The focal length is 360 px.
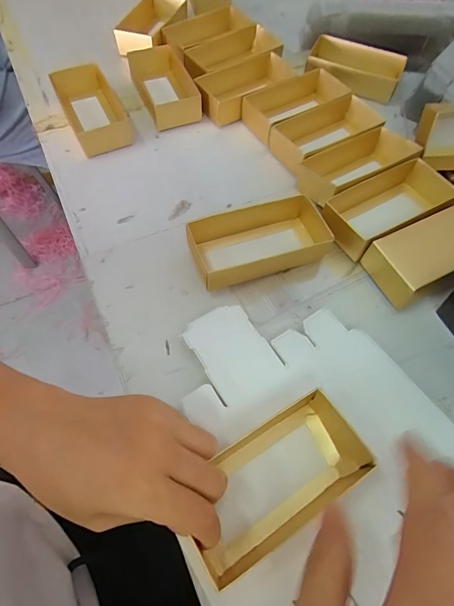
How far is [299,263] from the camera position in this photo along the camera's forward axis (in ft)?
1.058

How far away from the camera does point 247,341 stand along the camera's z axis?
289 millimetres

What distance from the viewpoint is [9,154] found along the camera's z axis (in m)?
0.890

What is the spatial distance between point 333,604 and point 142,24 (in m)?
0.655

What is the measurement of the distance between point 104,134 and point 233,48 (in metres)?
0.239

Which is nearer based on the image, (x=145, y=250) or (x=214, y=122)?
(x=145, y=250)

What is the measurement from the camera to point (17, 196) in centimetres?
130.3

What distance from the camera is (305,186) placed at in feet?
1.279

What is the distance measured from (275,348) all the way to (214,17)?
47.8 centimetres

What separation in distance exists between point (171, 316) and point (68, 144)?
0.246 m

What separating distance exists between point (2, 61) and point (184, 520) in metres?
1.000

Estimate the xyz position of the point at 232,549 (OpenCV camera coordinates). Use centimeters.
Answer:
(0.3, 14.9, 21.8)

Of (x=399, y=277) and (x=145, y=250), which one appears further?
(x=145, y=250)

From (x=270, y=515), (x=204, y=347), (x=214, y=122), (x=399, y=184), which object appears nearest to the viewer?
(x=270, y=515)

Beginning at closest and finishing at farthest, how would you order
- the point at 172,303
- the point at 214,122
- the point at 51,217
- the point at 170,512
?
the point at 170,512, the point at 172,303, the point at 214,122, the point at 51,217

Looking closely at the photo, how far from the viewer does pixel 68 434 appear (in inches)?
7.68

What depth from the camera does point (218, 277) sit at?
11.54 inches

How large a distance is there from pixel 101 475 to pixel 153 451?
27 millimetres

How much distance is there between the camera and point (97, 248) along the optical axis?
13.42 inches

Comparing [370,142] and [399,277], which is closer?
[399,277]

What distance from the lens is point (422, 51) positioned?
1.606 ft

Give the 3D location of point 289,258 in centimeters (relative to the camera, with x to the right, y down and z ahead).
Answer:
(5.3, -3.8, 30.7)

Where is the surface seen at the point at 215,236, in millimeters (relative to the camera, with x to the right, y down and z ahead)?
(-11, -62, 336)
